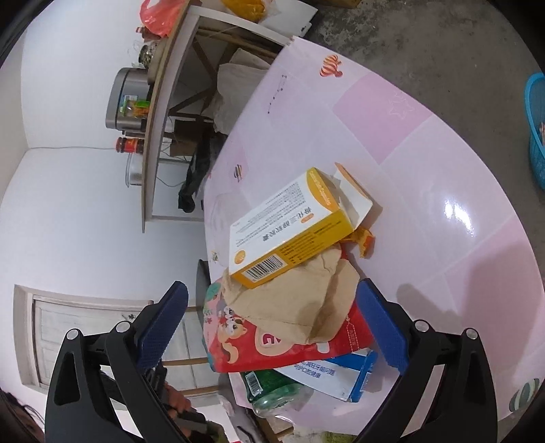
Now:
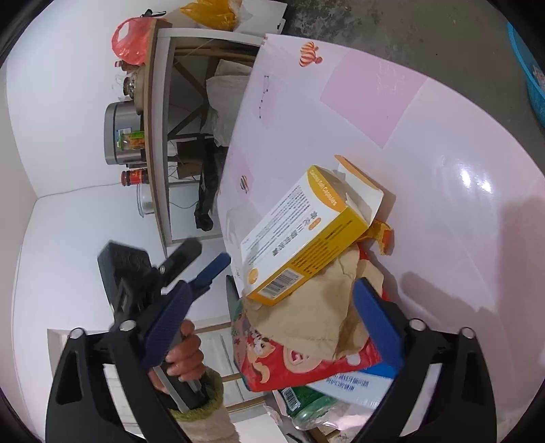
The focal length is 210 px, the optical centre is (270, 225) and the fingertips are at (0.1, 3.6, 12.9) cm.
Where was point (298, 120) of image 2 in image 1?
[307, 124]
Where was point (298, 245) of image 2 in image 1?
[289, 235]
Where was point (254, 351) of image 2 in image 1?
[225, 332]
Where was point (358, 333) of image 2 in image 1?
[331, 323]
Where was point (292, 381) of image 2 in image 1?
[261, 364]
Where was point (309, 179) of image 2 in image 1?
[307, 179]
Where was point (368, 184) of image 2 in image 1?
[360, 193]
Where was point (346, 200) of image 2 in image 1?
[339, 203]
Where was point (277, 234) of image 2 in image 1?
[269, 222]
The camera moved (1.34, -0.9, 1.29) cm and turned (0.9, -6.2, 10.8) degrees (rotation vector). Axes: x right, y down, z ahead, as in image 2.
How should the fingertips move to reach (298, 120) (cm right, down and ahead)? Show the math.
In image 1: (307, 124)
Lens distortion: too large to triangulate
Depth by eye ~ 22.8 cm
Right of the camera ~ 3.4 cm
Down from the camera ~ -12.7 cm
From the fingertips = (right, down, depth) - fingertips = (3.4, -12.7, 22.8) - (0.1, 3.6, 12.9) = (3.3, -16.3, 9.9) cm
Is that point where the fingertips would close? no
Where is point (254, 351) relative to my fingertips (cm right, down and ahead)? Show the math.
In image 1: (225, 332)
Lens distortion: significant, but it mostly cancels in the depth
With the camera's turn undone = (225, 332) rotated by (-0.9, 6.2, -10.8) degrees = (269, 339)
Shift in x = 269 - 254 = 15 px
Pixels from centre = 269 - 270 = -1 px
Depth = (focal length * move right - pixels from centre * move ahead) / shift = (210 * 1.34 - (-1) * 1.29) / 15 = (281.4 - (-1.29)) / 15 = 282.69 / 15 = 18.8 cm
Right of the camera ~ -1.6 cm
Down from the camera ~ 13.0 cm
From the fingertips = (right, down, depth) - fingertips = (-1.6, 13.0, 18.8) - (0.1, 3.6, 12.9) = (-1.7, 9.4, 5.9) cm
Is that point where the fingertips would close? no
